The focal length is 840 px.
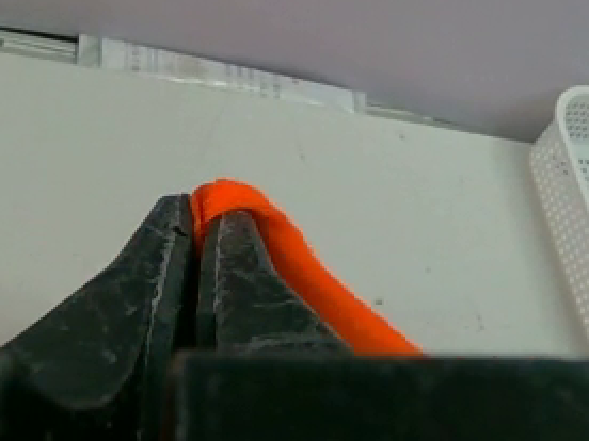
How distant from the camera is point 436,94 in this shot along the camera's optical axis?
0.96 meters

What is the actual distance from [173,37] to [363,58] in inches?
8.09

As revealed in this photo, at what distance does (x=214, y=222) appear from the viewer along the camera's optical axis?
130 millimetres

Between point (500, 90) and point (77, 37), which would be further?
point (500, 90)

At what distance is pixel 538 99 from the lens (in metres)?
0.99

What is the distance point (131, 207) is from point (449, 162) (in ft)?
1.23

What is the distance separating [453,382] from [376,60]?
882 mm

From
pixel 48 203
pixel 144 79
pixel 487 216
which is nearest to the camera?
pixel 48 203

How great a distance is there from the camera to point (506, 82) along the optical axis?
953 millimetres

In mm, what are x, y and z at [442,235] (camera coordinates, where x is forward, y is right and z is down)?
(880, 151, 13)

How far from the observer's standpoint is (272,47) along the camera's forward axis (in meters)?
0.86

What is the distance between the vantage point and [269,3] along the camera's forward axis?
2.606ft

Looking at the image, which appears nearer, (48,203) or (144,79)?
(48,203)

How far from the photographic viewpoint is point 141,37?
81.7cm

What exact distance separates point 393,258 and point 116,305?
74.9 cm

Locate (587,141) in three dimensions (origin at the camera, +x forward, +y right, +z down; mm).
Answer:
(1024, 351, -97)

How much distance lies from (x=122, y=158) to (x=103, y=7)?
0.15 m

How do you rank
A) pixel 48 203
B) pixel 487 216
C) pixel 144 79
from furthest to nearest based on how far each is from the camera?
pixel 487 216 > pixel 144 79 > pixel 48 203

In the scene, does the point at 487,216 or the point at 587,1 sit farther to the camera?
the point at 487,216

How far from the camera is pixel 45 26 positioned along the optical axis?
783mm

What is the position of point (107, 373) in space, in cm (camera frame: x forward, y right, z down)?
(7.5, -1.7, 1.3)

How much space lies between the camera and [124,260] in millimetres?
113

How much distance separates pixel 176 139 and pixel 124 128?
5.0 cm
